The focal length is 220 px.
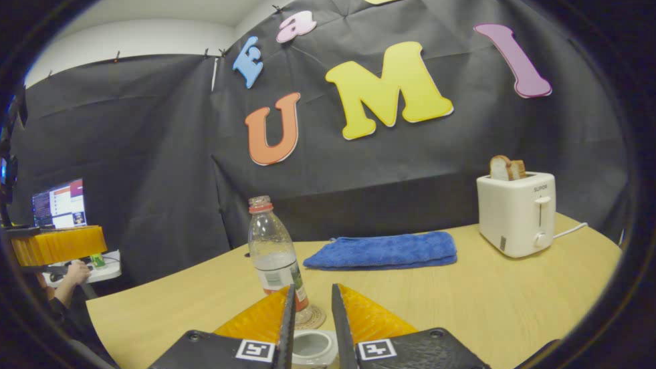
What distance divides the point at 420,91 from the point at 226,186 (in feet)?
3.094

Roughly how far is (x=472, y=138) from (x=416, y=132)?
0.167 meters

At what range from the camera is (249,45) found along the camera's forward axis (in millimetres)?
936

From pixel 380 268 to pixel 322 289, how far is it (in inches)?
5.53

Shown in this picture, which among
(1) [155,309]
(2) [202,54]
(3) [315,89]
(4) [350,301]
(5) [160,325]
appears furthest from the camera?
(2) [202,54]

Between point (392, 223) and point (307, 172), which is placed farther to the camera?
point (307, 172)

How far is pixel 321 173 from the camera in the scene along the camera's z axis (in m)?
0.743

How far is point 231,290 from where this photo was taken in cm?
42.1

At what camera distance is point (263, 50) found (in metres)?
0.898

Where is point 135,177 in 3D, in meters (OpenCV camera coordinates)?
(-1.003, -0.054, 0.797)

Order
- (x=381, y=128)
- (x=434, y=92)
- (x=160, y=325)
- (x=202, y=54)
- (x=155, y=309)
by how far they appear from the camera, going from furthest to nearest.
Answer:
(x=202, y=54)
(x=381, y=128)
(x=434, y=92)
(x=155, y=309)
(x=160, y=325)

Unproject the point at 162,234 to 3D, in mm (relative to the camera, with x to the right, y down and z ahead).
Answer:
(-786, 269, 786)

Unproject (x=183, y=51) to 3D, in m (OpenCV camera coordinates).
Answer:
(-0.949, -1.049, 0.939)

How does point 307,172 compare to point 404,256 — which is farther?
point 307,172

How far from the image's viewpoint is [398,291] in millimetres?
333

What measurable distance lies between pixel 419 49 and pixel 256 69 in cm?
79.1

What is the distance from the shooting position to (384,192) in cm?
63.4

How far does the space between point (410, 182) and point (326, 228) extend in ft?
1.141

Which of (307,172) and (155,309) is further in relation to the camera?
(307,172)

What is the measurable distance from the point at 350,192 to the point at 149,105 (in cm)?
121.8

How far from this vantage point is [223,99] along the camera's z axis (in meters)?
1.033

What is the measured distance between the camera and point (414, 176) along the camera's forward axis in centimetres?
58.3

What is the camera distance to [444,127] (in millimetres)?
523
